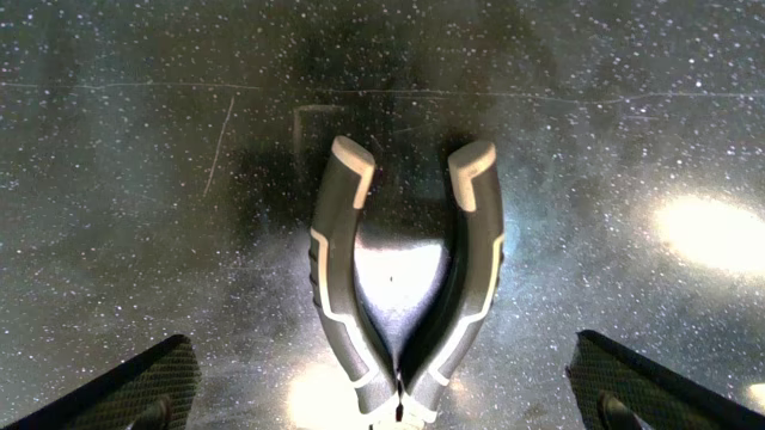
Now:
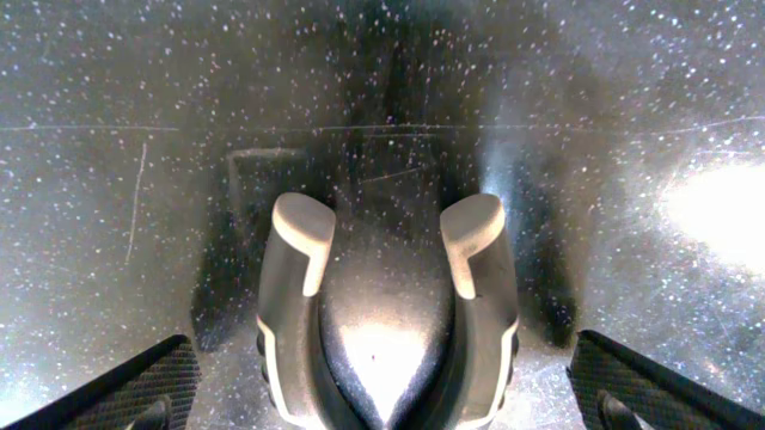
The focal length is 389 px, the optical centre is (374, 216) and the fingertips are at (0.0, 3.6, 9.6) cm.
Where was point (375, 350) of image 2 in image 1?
[394, 271]
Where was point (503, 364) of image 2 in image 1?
[494, 266]
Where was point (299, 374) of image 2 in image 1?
[344, 274]
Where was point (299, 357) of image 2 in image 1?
[346, 259]
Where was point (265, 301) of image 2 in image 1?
[323, 215]
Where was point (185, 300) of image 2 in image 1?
[247, 227]
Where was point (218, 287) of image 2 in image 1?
[274, 216]
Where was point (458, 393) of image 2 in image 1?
[459, 297]
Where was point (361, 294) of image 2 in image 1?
[385, 223]
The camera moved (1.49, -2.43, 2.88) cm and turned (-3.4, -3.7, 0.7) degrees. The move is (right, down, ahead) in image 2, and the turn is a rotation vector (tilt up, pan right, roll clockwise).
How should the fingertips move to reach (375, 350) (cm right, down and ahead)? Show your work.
In image 1: (394, 271)
Lens distortion: small
Without the rotation = (394, 271) rotated by (3.4, 3.7, -0.7) degrees = (420, 247)
Shift in y = 247 - 350 = -103 px
Pixels from centre = 247 - 216 = 31 px
Depth = (focal length * move down - pixels from centre * move ahead) / shift = (389 * (-2.43) - 31 * 2.88) / (-103) = (-945.27 - 89.28) / (-103) = -1034.55 / (-103) = 10.0 cm
Right of the camera = (x - centre x) * depth / focal length = (375 - 374) * 10.0 / 389 = 0.0 cm
Down from the camera = (y - centre y) * depth / focal length = (350 - 216) * 10.0 / 389 = 3.4 cm
Offset = (right, down, depth) - fingertips = (0.0, 3.4, 10.0) - (0.0, 3.6, 9.6) = (0.0, -0.2, 0.4) cm
Between the fingers? yes
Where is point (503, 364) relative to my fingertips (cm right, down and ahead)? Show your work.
In image 1: (494, 266)
Lens distortion: small
Without the rotation = (494, 266) rotated by (3.4, 3.7, -0.7) degrees = (522, 242)
Shift in y = 242 - 364 = -122 px
Pixels from centre = 242 - 216 = 26 px
Depth = (focal length * move down - pixels from centre * move ahead) / shift = (389 * (-2.43) - 26 * 2.88) / (-122) = (-945.27 - 74.88) / (-122) = -1020.15 / (-122) = 8.4 cm
Right of the camera = (x - centre x) * depth / focal length = (503 - 374) * 8.4 / 389 = 2.8 cm
Down from the camera = (y - centre y) * depth / focal length = (364 - 216) * 8.4 / 389 = 3.2 cm
Offset = (right, down, depth) - fingertips = (2.8, 3.2, 8.4) - (0.0, 3.6, 9.6) = (2.8, -0.4, -1.2) cm
Between the fingers? maybe
